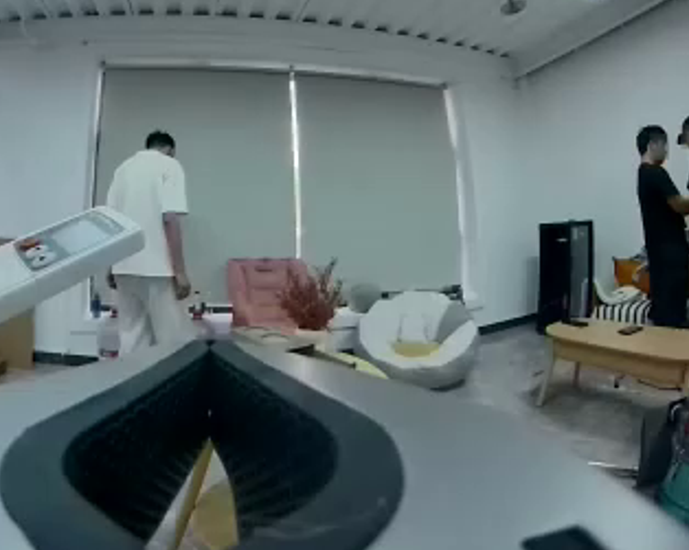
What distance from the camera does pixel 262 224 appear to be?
2.736 meters

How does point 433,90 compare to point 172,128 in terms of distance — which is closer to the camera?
point 172,128

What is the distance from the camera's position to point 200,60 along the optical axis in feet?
7.324

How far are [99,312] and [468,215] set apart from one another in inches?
138.34

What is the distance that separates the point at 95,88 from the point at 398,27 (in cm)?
285.8

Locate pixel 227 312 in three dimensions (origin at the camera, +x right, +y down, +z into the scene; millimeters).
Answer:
(-925, 333, 2655)

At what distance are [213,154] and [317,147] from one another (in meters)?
0.938

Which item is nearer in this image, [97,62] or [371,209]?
[97,62]

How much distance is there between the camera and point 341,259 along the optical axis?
3.083m

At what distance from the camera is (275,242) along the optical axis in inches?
110.33

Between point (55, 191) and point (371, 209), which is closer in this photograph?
point (55, 191)

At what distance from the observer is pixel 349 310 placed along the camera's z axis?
3008 mm

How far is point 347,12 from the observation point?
7.789 ft

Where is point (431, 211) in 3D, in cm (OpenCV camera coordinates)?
(86.9, -59.6, 342.6)

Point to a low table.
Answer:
(628, 342)

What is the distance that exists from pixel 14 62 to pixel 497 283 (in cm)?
510.1

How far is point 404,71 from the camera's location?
2.947m

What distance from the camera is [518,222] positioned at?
144.35 inches
